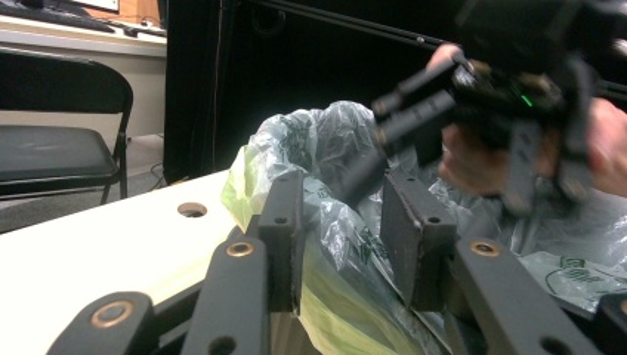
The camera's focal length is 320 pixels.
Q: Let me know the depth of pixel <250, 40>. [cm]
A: 157 centimetres from the camera.
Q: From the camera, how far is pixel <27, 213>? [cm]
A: 135 centimetres, roughly.
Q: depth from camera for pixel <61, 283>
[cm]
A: I'd estimate 36 centimetres.
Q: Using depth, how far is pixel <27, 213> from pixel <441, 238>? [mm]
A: Roughly 1794 millimetres.
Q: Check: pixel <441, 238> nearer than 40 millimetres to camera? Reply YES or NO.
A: NO
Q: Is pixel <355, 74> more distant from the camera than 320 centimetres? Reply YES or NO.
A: NO
